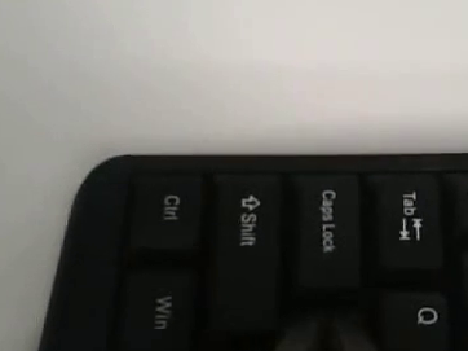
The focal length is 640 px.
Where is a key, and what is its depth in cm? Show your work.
Pixel: (246, 251)
Endpoints: (244, 332), (248, 177)
Size in pixels = √((248 - 244)² + (332 - 177)²) = 155 px
Actual size ≈ 3.7 cm
Depth = focal length × actual size / size in pixels = 640 × 3.7 / 155 = 15.3 cm
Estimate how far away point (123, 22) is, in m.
0.190
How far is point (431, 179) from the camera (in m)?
0.154
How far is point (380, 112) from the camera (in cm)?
18.1
